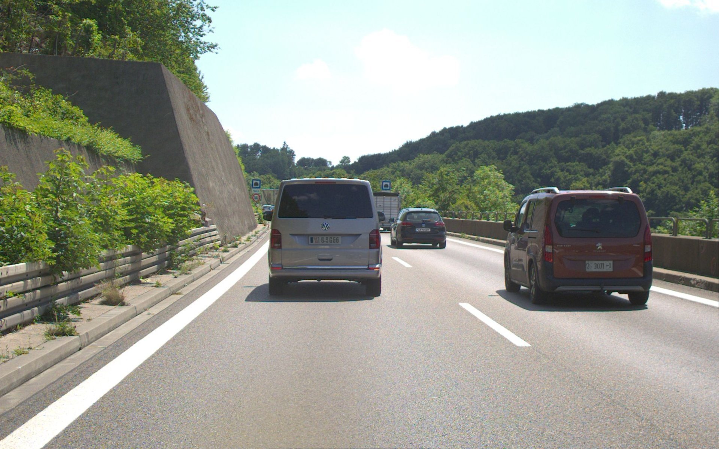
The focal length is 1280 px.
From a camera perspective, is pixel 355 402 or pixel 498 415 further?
pixel 355 402

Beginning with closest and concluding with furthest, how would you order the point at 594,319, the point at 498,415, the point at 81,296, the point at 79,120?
the point at 498,415 → the point at 81,296 → the point at 594,319 → the point at 79,120

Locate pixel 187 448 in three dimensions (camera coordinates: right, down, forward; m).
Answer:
(-1.06, 1.42, 8.01)

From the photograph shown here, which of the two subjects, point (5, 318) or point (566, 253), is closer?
point (5, 318)

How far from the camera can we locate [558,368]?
12.2 meters

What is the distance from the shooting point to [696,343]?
48.0 ft

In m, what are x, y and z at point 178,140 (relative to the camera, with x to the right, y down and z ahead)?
(-5.50, -2.43, 39.56)

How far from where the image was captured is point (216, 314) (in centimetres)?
1720

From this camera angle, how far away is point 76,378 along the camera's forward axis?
11.2 meters

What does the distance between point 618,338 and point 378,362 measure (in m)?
3.81

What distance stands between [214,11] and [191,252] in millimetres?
41890

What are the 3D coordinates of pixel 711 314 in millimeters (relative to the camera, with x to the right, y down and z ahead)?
(5145, 1358, 18630)

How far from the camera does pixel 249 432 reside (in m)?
8.62

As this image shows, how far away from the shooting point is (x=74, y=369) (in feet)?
39.1

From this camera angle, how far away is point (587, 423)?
9179 millimetres

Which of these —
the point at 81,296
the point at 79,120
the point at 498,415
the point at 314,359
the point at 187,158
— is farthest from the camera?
the point at 187,158

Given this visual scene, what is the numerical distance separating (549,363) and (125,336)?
501 centimetres

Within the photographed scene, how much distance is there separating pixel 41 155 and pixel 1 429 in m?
15.8

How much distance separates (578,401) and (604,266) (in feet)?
29.2

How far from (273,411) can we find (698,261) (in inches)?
741

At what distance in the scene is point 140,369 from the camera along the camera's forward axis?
11.8m

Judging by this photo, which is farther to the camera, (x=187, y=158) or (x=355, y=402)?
(x=187, y=158)

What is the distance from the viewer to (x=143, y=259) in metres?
21.7
